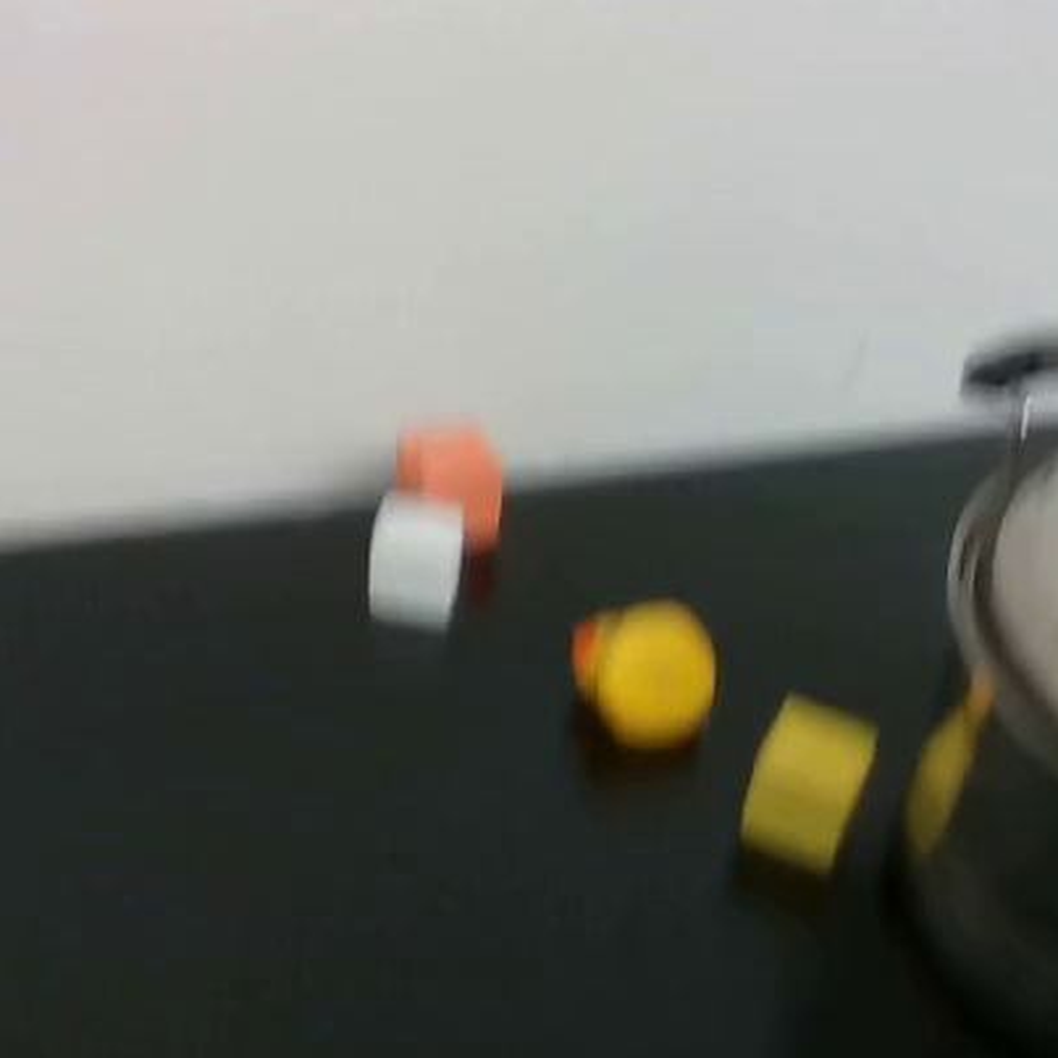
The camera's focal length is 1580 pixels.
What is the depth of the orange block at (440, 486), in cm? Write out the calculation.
True span ≈ 4.4 cm
Endpoints: (400, 486), (502, 486)
Apparent span = 502 - 400 = 102 px
Distance from the camera = focal length × true span / apparent span = 1580 × 4.4 / 102 = 68.2 cm
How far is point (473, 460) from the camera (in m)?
0.673
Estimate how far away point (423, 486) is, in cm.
67.0
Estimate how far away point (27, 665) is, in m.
0.608
